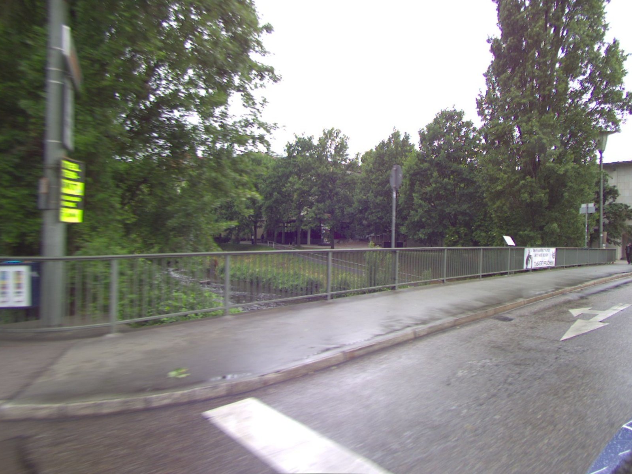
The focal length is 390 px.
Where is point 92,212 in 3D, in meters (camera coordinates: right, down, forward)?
(-4.13, -0.44, 7.31)

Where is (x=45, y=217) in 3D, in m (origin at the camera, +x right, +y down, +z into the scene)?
(-3.66, -0.26, 5.35)

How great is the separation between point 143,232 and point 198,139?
218cm

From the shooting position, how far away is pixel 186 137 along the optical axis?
789 cm

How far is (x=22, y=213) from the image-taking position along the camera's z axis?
679 cm

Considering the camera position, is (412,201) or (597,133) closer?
(597,133)

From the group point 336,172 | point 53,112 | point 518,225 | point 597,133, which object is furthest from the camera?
point 336,172

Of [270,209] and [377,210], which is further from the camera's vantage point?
[270,209]

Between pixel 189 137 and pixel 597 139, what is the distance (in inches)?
1112

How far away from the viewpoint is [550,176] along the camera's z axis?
28.3 meters

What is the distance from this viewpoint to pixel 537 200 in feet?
95.2

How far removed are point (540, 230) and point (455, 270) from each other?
20.5 m

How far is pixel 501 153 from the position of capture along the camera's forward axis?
28.9m

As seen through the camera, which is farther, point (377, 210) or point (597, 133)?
point (377, 210)

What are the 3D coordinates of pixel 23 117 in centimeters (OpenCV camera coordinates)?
(-496, -195, 670)

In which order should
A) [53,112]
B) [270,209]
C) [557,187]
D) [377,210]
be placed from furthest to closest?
[270,209] → [377,210] → [557,187] → [53,112]

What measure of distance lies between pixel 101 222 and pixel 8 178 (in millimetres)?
1487

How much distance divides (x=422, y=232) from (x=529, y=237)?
8.61 meters

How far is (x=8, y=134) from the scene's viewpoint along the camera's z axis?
6535mm

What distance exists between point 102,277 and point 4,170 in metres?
2.69

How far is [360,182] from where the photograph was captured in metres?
42.9

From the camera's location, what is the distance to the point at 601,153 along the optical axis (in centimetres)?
2692

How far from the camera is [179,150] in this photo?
8.11 meters
